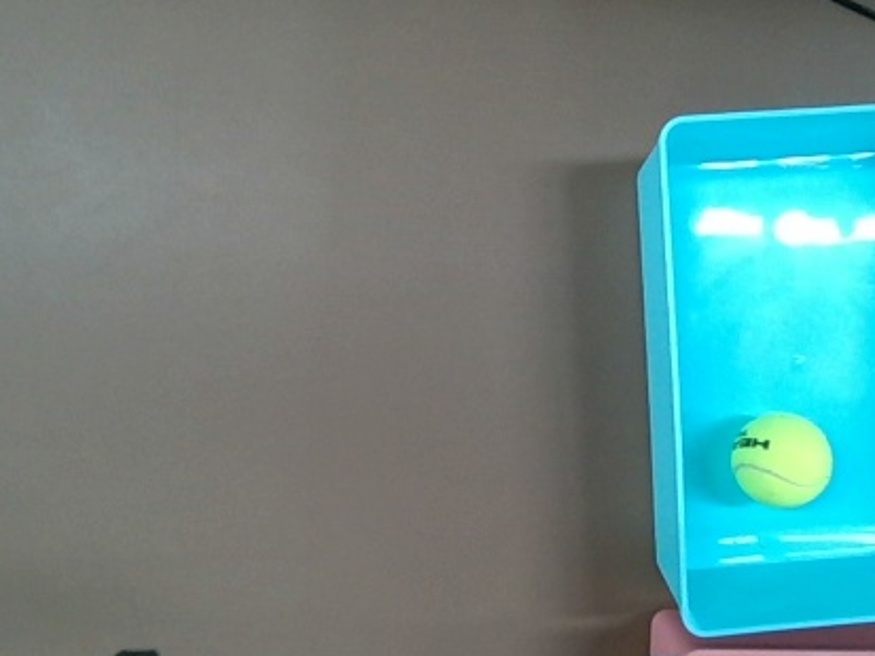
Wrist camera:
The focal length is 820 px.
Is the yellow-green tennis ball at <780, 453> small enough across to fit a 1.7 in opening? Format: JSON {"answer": false}
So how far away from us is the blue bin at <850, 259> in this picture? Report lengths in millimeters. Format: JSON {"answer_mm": 593}
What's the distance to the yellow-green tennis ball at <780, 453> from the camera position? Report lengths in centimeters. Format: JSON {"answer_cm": 54.5}
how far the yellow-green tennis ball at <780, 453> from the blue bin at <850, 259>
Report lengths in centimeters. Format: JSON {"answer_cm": 16.1}
